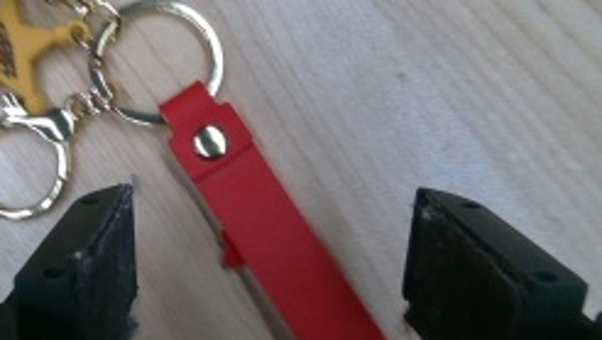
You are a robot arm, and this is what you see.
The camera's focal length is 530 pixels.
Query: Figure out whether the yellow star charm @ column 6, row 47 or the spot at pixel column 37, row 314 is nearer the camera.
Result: the spot at pixel column 37, row 314
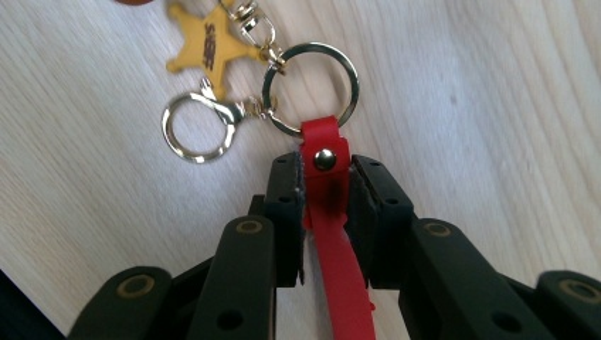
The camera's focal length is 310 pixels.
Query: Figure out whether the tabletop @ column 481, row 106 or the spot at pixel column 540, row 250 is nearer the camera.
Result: the tabletop @ column 481, row 106
